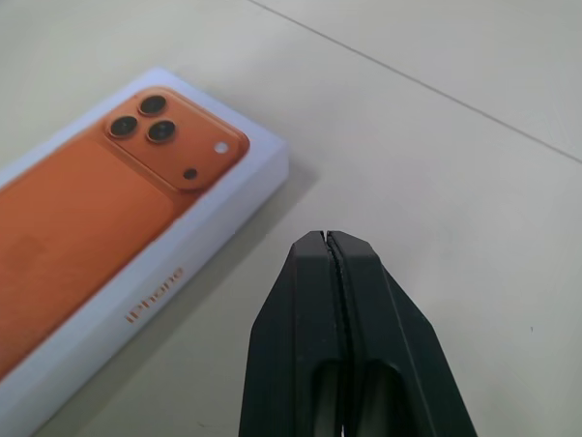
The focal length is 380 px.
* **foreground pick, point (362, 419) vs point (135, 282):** point (362, 419)
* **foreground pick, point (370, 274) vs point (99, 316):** point (370, 274)
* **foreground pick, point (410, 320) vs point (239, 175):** point (410, 320)
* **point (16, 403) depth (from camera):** 5 in
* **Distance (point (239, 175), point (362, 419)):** 5 in
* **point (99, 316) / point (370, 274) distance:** 4 in
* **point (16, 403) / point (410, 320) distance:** 5 in
